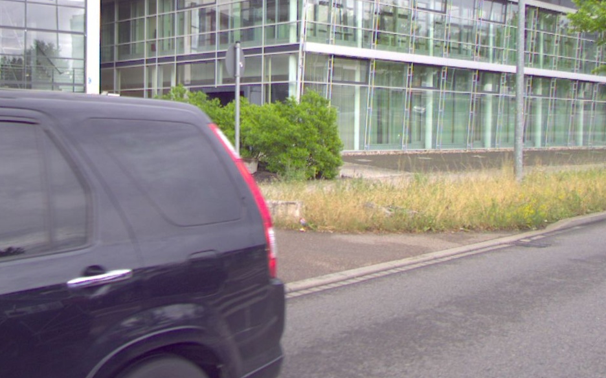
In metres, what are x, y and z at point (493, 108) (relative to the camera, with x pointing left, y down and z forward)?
(-9.84, -4.17, 36.50)

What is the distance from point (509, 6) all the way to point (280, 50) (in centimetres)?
1502

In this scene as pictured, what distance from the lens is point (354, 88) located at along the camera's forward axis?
2949 centimetres

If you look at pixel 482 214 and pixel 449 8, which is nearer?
pixel 482 214

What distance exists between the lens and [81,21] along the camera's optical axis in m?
28.5

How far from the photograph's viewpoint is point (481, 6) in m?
33.7

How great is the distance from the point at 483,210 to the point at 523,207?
754mm

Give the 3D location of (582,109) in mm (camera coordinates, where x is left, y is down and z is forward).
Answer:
(-16949, -4892, 44034)

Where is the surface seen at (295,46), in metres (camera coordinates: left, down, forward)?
(0.31, -5.50, 25.82)

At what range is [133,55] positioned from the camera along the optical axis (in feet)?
116

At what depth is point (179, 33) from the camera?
29.3 meters

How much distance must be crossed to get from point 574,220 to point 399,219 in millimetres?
3791

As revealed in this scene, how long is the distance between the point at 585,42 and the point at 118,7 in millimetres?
27381

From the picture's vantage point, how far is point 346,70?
29813mm

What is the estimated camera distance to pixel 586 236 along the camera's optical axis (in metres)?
11.3

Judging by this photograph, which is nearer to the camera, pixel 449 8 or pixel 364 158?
pixel 364 158

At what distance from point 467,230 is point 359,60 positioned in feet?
61.5

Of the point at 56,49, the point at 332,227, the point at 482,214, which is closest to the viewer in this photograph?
the point at 332,227

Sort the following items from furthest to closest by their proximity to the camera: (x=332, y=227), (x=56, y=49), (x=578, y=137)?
(x=578, y=137) → (x=56, y=49) → (x=332, y=227)

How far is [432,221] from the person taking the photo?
444 inches

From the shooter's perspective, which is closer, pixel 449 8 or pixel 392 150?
pixel 392 150

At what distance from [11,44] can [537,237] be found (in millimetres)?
26617

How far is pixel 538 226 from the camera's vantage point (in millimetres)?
12184
